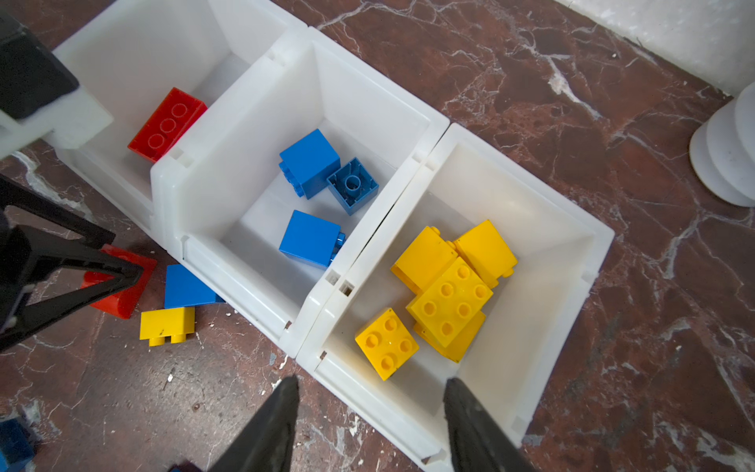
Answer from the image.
If the blue brick seen at [187, 292] must end up exactly halfway across the photo, which way does it travel, left or right? right
A curtain is lowered over the photo from its top edge. Which of the blue lego seen at [310, 158] or the blue brick seen at [187, 292] gets covered first? the blue lego
Viewed from the camera, which direction does the red lego seen at [179, 110] move if it trades places with the blue lego seen at [310, 158]: left or right? right
Which would a vertical shutter slit moving right-to-left across the frame expose last, the blue brick seen at [187, 292] or the blue lego seen at [310, 158]? the blue brick
